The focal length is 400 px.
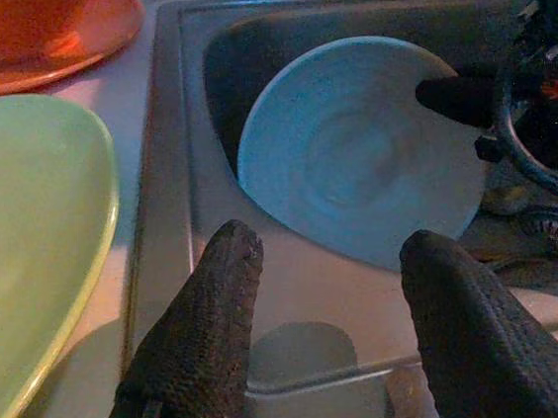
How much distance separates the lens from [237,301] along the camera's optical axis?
0.077 metres

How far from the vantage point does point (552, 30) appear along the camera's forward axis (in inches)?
6.87

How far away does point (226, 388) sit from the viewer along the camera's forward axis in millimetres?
64

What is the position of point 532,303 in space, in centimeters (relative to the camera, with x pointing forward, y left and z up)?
(11.4, -7.4, -2.8)

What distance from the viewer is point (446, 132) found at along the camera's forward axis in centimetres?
27.0

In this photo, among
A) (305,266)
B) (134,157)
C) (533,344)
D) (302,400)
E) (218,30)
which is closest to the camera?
(533,344)

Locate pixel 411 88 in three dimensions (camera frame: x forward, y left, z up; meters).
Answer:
(0.267, -0.088, 0.080)

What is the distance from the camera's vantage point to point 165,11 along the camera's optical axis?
36.6 cm

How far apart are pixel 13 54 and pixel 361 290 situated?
10.30 inches

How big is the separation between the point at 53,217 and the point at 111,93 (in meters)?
0.124

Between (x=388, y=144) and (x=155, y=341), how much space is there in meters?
0.258

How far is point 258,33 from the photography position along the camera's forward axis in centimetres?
37.9

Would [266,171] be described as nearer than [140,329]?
No

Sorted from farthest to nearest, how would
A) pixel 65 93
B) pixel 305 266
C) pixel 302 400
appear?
pixel 65 93
pixel 305 266
pixel 302 400

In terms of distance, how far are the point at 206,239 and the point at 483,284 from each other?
9.5 cm

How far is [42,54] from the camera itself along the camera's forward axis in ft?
0.873

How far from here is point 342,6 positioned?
0.410 metres

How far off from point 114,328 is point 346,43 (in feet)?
0.699

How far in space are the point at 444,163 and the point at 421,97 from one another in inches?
1.94

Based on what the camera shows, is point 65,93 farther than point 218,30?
No

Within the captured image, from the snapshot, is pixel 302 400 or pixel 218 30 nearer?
pixel 302 400

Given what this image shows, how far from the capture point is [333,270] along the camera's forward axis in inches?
5.05

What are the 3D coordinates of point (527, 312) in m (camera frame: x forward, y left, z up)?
(0.066, -0.042, -0.018)
